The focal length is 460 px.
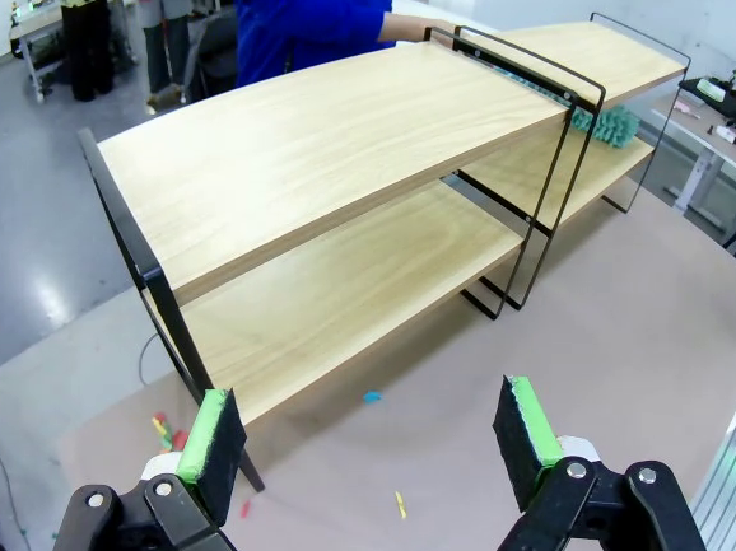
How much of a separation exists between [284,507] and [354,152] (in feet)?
1.254

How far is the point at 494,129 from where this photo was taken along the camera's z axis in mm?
359

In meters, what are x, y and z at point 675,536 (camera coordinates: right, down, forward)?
(0.061, 0.052, 0.067)

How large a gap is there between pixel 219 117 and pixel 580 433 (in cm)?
54.8

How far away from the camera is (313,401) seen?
21.80 inches

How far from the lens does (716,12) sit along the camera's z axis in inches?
78.87

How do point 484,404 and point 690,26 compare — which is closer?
point 484,404

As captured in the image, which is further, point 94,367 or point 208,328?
point 94,367

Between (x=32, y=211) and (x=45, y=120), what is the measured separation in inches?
48.21

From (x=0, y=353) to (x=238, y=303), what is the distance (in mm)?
1767

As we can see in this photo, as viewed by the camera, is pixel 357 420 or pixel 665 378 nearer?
pixel 357 420

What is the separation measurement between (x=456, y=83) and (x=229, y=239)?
0.282m

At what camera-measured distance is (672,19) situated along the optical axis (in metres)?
2.269

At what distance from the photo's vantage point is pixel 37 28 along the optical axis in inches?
103.01

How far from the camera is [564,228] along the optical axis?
0.799m

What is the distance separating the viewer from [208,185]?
0.290 meters

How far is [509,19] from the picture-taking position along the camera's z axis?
240.2cm

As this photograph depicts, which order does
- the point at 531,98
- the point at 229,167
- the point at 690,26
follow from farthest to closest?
the point at 690,26, the point at 531,98, the point at 229,167

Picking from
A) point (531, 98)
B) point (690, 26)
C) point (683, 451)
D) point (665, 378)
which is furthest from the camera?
point (690, 26)

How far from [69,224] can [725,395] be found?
259.2 centimetres

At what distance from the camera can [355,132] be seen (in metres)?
0.339

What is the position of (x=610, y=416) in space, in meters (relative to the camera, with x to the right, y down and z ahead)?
(0.330, 0.191, 0.548)

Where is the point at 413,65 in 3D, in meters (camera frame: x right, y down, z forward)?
(0.046, -0.215, 0.438)
